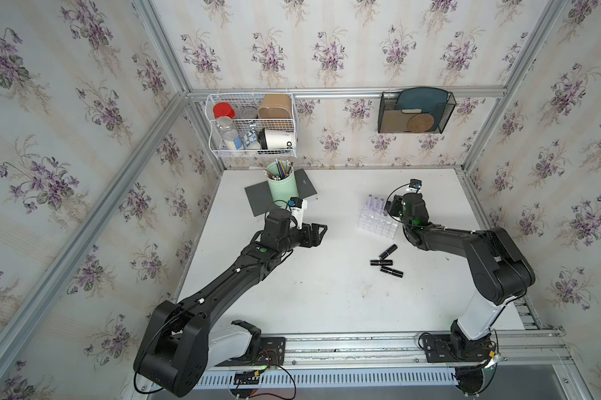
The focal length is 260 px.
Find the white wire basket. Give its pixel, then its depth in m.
(256, 124), 0.961 m
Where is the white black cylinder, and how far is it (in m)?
(268, 139), 0.936 m
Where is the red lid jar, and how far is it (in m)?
(220, 108), 0.938 m
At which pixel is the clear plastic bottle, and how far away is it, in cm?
(225, 127), 85.9 cm
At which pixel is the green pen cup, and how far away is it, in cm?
(281, 178), 91.9 cm
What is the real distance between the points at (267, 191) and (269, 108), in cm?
30.8
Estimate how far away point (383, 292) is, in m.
0.863
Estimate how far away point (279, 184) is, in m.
0.926
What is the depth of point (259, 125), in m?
0.955
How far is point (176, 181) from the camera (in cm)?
93.7
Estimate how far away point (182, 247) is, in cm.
96.4
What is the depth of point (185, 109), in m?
0.979
